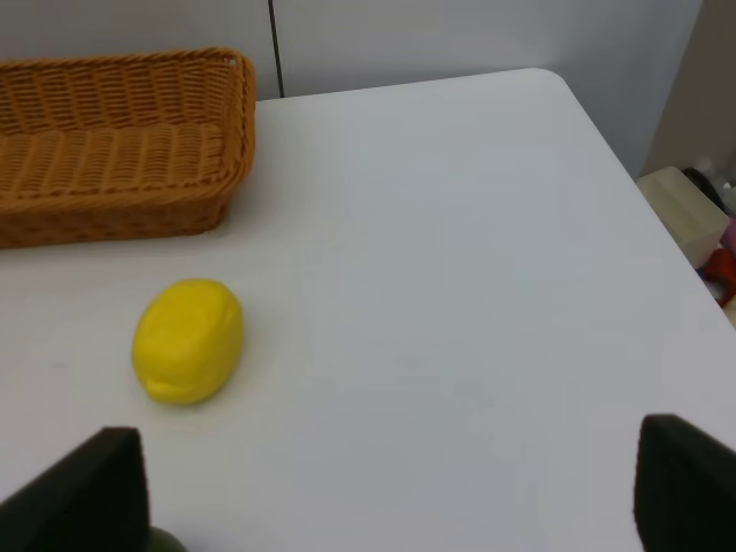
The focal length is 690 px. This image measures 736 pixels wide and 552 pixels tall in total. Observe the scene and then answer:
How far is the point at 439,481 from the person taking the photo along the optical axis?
0.39m

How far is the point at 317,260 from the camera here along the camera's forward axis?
521mm

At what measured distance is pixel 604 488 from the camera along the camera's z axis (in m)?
0.39

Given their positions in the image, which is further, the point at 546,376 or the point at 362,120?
the point at 362,120

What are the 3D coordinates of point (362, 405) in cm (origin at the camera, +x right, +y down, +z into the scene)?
(-0.2, 7.7, 43.0)

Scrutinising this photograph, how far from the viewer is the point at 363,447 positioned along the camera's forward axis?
40.9 cm

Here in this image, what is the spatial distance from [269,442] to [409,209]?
23.2 centimetres

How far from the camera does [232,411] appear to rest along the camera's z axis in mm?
429

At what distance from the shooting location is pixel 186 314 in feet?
1.36

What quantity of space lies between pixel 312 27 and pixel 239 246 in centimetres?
25.9

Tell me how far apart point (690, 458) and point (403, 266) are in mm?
417

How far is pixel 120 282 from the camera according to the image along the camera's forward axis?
1.667 ft

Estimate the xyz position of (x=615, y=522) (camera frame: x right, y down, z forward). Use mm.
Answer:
(134, 129, 374)

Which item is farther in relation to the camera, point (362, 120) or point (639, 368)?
point (362, 120)

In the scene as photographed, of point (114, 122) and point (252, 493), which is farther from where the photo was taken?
point (114, 122)

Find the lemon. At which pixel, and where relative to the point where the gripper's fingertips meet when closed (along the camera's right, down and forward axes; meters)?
[188,340], offset (-0.108, 0.004, 0.283)

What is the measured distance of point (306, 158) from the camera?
612 mm

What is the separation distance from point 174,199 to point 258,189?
114mm
